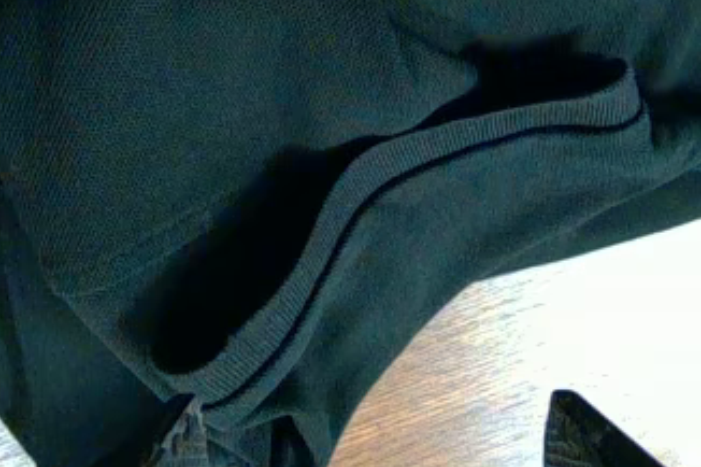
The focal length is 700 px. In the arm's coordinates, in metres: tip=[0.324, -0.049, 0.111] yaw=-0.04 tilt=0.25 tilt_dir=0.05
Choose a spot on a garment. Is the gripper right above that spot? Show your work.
Garment: pixel (237, 119)
Spot straight below the gripper: (288, 172)
Gap right in the image ~ -0.012 m
Gap up in the image ~ 0.017 m
Image right, in the arm's axes = (cos(yaw), sin(yaw)) = (cos(-0.04), sin(-0.04)) = (0.999, -0.040)
Image up, in the arm's axes = (-sin(yaw), cos(yaw)) = (0.040, 0.999)
Move = gap right * image right + gap up * image up = -0.012 * (0.999, -0.040) + 0.017 * (0.040, 0.999) = (-0.011, 0.017) m
Goal = tip + move = (0.324, -0.049) + (-0.011, 0.017) = (0.313, -0.032) m
Distance to move = sqrt((-0.011)**2 + 0.017**2) = 0.02025 m
Lined up (within 0.02 m)? 0.02025 >= 0.02, so no
